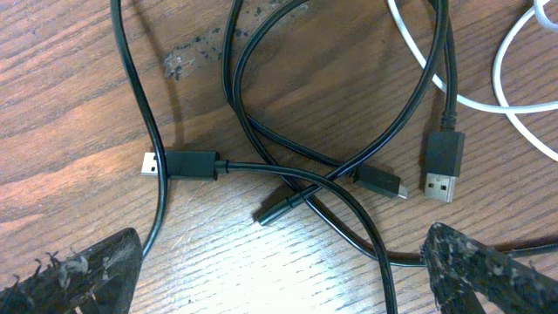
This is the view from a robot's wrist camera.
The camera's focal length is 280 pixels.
- Can you estimate how long the black USB plug at <446, 140> is (centimetres)?
= 3.2
